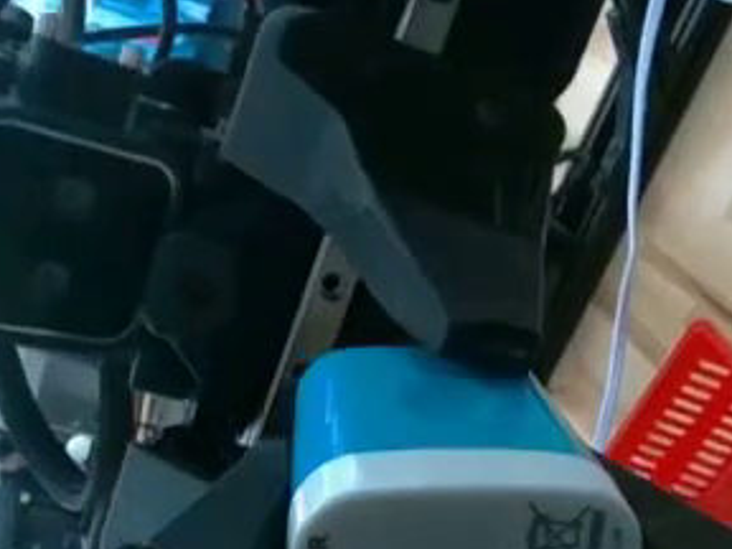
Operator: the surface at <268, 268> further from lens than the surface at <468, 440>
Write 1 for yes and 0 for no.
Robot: 1
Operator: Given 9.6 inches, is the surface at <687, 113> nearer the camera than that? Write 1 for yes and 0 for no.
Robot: 0
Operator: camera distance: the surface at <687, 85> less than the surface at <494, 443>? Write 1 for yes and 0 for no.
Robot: 0
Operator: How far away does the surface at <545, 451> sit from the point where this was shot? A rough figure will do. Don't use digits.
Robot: Three inches
